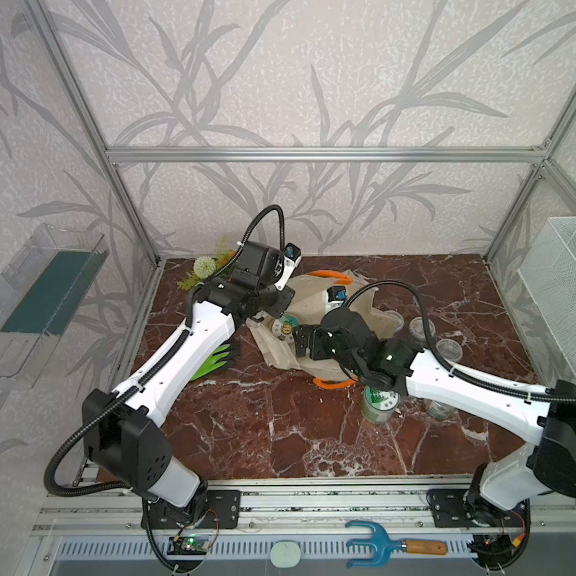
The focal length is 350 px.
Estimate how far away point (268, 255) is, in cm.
61.5
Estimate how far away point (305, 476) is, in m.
0.799
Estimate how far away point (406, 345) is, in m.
0.574
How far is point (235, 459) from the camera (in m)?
0.820
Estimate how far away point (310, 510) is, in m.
0.765
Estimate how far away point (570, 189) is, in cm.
87.9
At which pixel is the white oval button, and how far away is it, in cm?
(284, 554), 68.1 cm
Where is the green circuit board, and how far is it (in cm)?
(178, 545), 72.7 cm
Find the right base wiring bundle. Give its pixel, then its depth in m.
(503, 545), 0.715 m
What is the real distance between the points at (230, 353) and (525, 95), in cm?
99.7
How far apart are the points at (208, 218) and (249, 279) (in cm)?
62.7
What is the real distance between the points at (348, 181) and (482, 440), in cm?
77.3
